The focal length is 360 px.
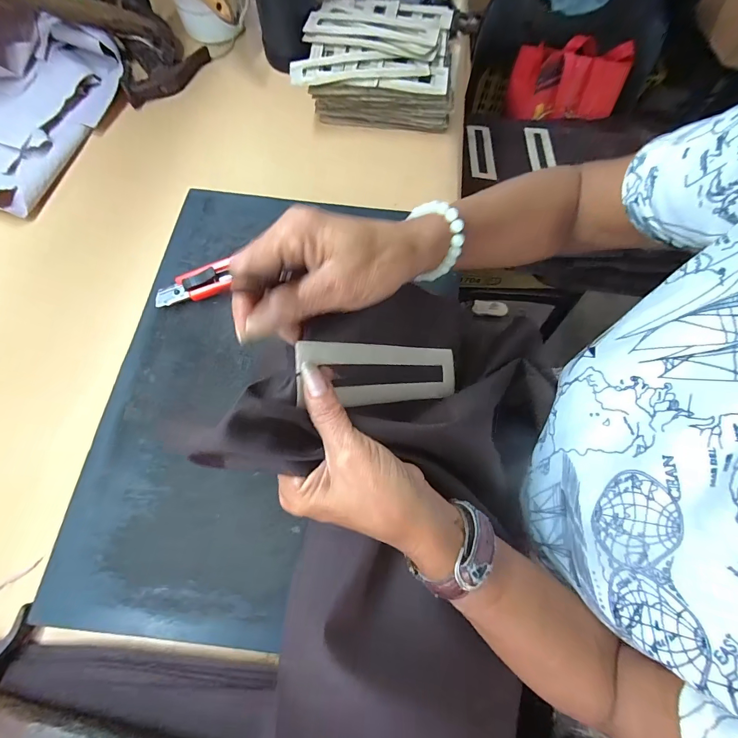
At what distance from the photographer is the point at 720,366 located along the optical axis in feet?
0.573

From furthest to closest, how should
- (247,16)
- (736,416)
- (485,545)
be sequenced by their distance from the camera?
1. (247,16)
2. (485,545)
3. (736,416)

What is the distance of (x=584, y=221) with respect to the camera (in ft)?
0.933

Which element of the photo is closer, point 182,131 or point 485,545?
point 485,545

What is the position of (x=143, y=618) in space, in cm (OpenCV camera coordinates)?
(-15.9, 17.6, 25.1)

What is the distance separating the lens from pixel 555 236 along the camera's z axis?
0.950 feet

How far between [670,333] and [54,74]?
0.687 m

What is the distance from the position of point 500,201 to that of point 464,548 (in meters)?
0.232

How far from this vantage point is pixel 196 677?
0.834 feet

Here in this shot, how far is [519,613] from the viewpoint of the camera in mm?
213

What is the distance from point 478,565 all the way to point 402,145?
0.465 m

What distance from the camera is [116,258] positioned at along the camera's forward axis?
1.659ft

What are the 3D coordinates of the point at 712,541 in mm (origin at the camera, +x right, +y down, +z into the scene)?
(154, 77, 160)

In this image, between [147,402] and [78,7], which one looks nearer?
[147,402]

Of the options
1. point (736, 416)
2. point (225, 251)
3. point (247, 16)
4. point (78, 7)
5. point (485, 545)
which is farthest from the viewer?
point (247, 16)

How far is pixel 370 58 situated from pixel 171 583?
552 millimetres

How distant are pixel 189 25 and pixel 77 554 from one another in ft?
2.108

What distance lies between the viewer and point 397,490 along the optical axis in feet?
0.593

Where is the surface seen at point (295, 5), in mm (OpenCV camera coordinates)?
(-89, -443, 435)

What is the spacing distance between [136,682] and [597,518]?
32.9 centimetres

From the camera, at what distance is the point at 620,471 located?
210mm

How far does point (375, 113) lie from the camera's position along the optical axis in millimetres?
434

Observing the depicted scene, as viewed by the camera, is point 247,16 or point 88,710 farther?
point 247,16
